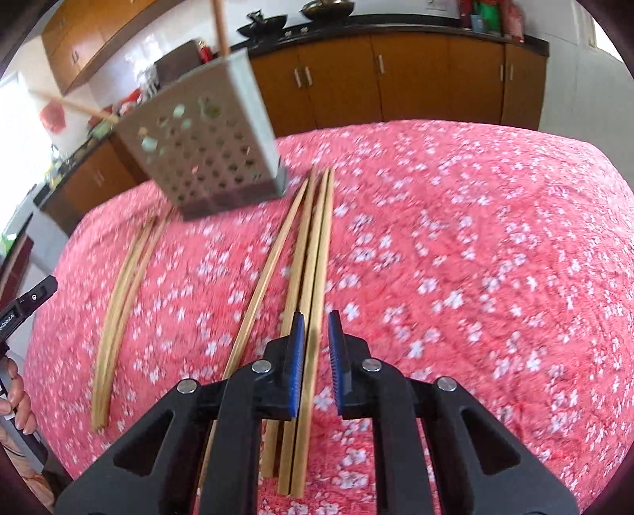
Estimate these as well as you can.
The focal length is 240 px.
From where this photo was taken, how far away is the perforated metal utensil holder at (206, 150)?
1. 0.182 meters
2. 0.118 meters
1
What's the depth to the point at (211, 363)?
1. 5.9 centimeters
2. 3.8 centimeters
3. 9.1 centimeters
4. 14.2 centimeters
4
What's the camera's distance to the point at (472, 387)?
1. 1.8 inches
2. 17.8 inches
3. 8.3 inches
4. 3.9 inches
4
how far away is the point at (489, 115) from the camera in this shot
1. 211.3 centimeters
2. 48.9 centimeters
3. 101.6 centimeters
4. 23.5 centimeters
3
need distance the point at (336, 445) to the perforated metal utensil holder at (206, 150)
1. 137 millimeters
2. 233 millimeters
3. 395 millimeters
2
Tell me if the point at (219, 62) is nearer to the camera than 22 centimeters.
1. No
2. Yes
2
